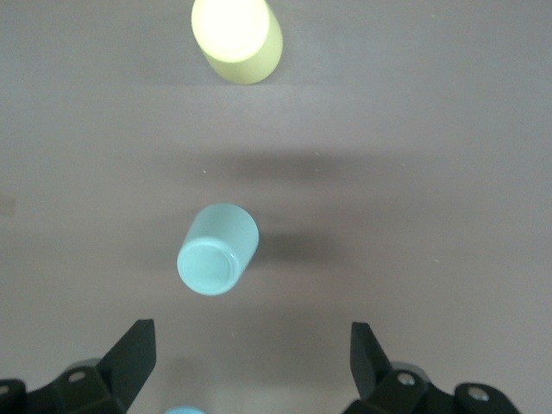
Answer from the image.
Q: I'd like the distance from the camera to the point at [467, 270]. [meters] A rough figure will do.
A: The camera is 0.38 meters from the point at [467, 270].
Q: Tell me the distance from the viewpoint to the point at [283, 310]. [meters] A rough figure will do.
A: Around 0.40 meters.
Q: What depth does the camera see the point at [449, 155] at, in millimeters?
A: Maybe 342 millimeters.
